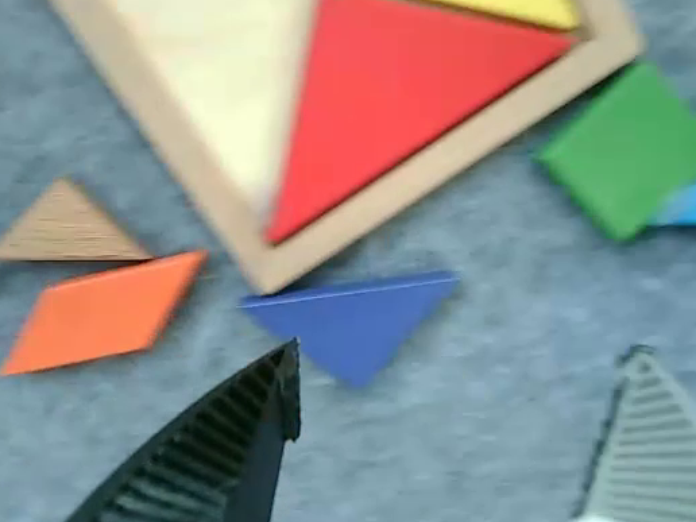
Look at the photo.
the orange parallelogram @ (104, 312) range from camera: 18.3 cm
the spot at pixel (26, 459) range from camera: 20.8 cm
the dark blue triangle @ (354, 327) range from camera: 18.2 cm
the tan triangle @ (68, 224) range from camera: 17.6 cm
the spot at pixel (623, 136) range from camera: 16.5 cm
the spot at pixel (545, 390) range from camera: 19.3 cm
